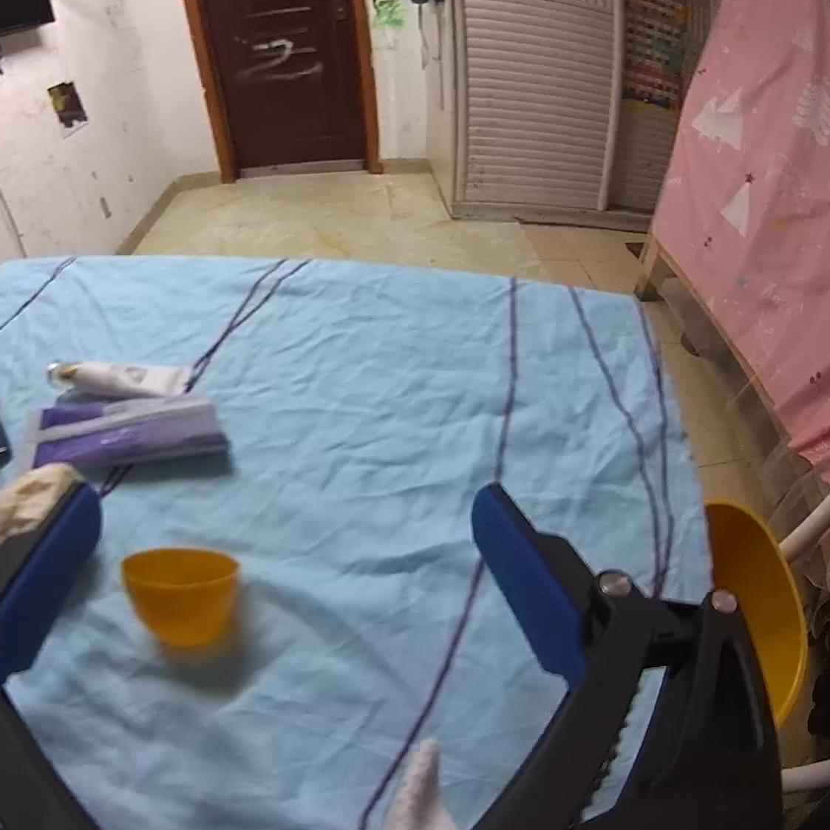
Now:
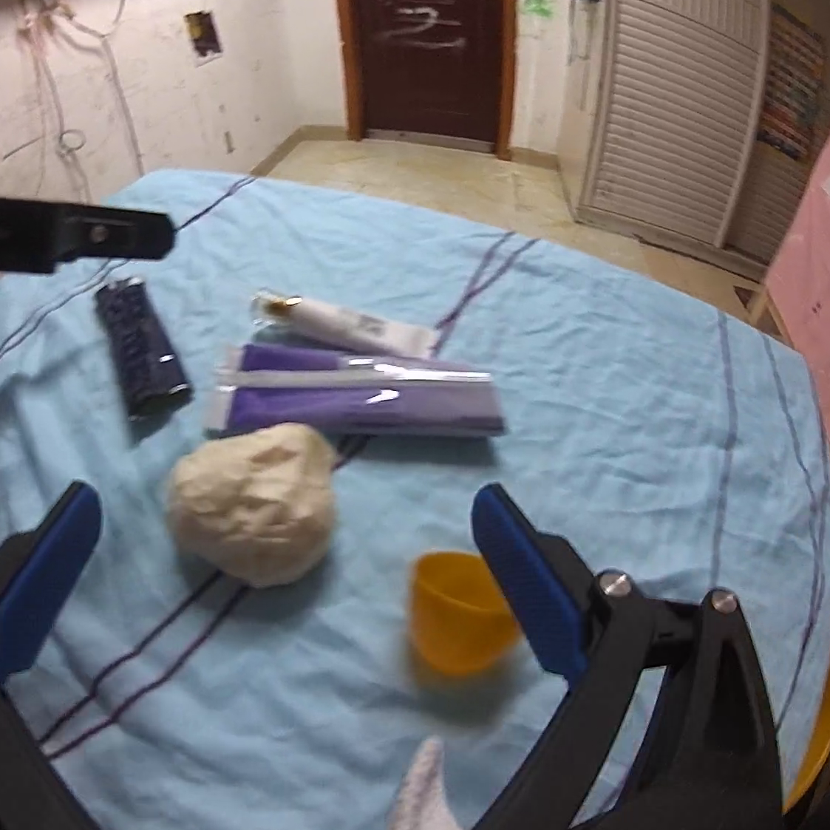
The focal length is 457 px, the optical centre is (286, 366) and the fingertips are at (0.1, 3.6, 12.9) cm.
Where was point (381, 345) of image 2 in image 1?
[140, 390]
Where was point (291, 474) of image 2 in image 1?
[47, 499]
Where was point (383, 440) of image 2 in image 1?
[141, 466]
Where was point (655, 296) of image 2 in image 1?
[428, 284]
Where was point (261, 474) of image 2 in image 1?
[26, 501]
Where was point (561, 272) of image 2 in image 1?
[322, 287]
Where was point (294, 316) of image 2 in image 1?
[78, 379]
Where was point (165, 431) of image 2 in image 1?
out of view
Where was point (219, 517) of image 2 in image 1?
[1, 536]
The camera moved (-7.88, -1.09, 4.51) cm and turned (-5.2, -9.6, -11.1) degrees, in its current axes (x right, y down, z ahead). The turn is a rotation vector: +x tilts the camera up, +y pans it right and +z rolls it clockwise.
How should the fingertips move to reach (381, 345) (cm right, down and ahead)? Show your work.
Match in image 1: (140, 390)
Lens distortion: small
Without the rotation = (140, 390) rotated by (5.2, 9.6, 11.1) degrees = (222, 328)
Shift in x = 222 - 381 = -159 px
Pixels from centre = 222 - 286 = -64 px
Depth = (focal length · move right - pixels from centre · move ahead) / shift = (457 · (-7.88) - (-64) · 4.51) / (-159) = (-3601.16 - (-288.64)) / (-159) = -3312.52 / (-159) = 20.8 cm
Right of the camera = (x - centre x) · depth / focal length = (381 - 286) · 20.8 / 457 = 4.3 cm
Down from the camera = (y - centre y) · depth / focal length = (345 - 366) · 20.8 / 457 = -1.0 cm
Offset = (right, down, depth) - fingertips = (4.3, -1.0, 20.8) - (0.1, 3.6, 12.9) = (4.2, -4.6, 7.9) cm
Between the fingers? no
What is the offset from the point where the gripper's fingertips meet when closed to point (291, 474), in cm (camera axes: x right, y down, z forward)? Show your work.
Match in image 1: (47, 499)
Lens distortion: too large to triangulate
Estimated depth ≈ 13.6 cm
Right of the camera = (x - centre x) · depth / focal length = (291 - 286) · 13.6 / 457 = 0.1 cm
Down from the camera = (y - centre y) · depth / focal length = (474 - 366) · 13.6 / 457 = 3.2 cm
Offset = (right, down, depth) - fingertips = (0.1, 3.2, 13.6) - (0.1, 3.6, 12.9) = (0.0, -0.4, 0.7) cm
Between the fingers? maybe
